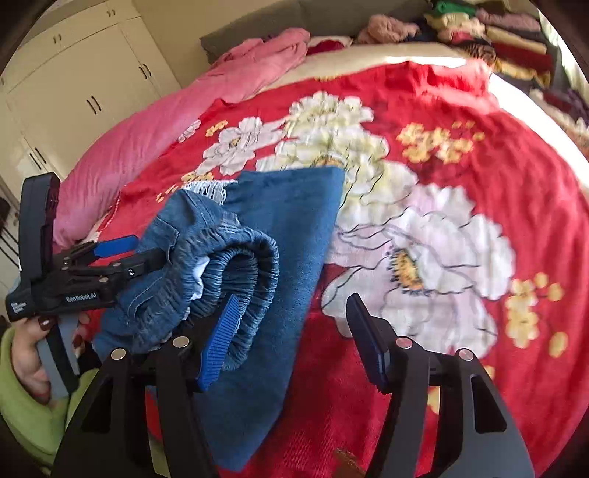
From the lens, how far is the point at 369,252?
14.3cm

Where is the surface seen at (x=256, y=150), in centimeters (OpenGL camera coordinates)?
(-5.0, 12.6, -29.2)

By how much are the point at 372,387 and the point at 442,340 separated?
4.7 cm

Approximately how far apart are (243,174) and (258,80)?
28.85 inches

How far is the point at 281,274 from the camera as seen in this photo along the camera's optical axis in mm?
143

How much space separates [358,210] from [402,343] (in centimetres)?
12.0

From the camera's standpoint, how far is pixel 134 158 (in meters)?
0.505

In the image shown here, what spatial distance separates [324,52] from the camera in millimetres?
1082

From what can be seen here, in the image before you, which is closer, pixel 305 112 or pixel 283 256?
pixel 283 256

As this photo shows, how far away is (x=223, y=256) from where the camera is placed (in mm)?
122

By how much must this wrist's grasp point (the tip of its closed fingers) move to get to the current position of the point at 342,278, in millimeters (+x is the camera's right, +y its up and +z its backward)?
(31, 13, -12)

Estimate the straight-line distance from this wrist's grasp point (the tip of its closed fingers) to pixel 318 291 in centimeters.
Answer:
2.2

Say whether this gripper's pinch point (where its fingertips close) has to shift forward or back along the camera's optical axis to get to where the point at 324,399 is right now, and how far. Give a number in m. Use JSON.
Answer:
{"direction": "back", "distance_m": 0.029}

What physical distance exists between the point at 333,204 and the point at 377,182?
0.060 m

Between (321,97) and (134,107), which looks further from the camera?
(134,107)

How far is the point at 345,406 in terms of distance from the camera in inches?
3.71

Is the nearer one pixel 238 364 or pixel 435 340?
pixel 435 340

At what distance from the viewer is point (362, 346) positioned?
8.4 centimetres

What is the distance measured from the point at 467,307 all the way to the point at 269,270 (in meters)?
0.125

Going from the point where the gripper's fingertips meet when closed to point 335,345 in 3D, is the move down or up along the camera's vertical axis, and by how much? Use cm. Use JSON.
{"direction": "down", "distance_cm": 2.3}

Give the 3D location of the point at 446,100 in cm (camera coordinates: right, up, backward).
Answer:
(23.6, 21.7, -23.3)

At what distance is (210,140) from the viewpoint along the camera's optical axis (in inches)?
14.99

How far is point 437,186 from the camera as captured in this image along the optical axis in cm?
15.8

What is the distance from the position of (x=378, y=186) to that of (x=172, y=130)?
63.1cm

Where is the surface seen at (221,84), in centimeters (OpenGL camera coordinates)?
(-24.7, 55.4, -62.6)

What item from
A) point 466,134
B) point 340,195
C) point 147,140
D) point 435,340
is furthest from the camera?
point 147,140

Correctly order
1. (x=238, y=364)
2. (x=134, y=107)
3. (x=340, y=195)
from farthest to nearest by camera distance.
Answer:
(x=134, y=107)
(x=340, y=195)
(x=238, y=364)
